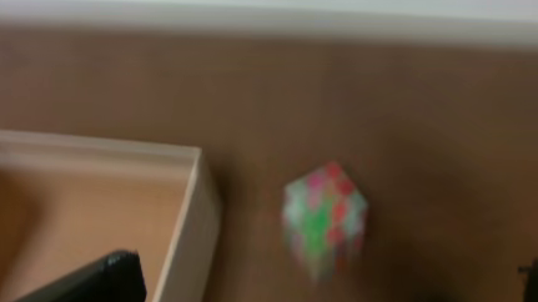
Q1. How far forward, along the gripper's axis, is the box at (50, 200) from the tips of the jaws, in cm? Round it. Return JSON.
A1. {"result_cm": 27}

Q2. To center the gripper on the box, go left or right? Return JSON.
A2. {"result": "left"}

